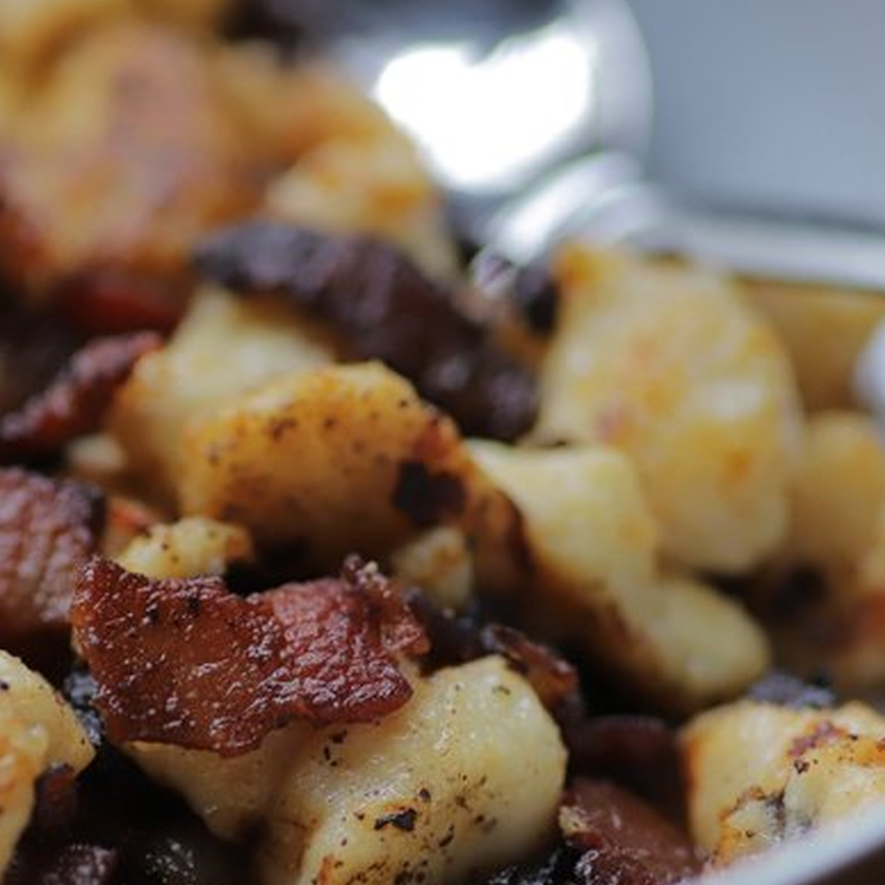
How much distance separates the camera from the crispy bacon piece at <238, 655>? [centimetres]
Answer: 25.1 centimetres
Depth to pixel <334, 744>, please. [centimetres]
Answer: 25.2 centimetres
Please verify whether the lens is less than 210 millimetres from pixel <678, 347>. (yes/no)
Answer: no
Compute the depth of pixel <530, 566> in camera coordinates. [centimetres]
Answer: 28.1 centimetres
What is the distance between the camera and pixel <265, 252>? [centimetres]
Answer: 30.3 centimetres
